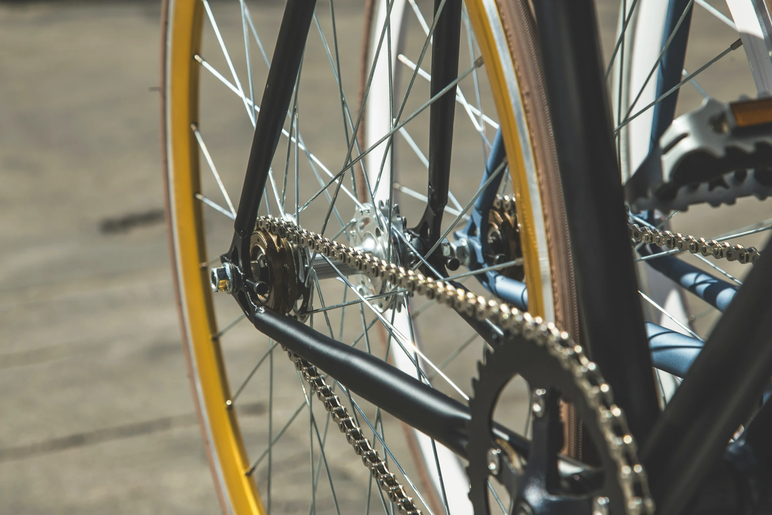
Using depth, how far is the bicycle chain near (694,244) from the black frame tube near (380,384), in cm? Digits only. 27.8
how wide would u say the blue frame tube near (696,281) is
Give it in cm. Digits only. 2.1
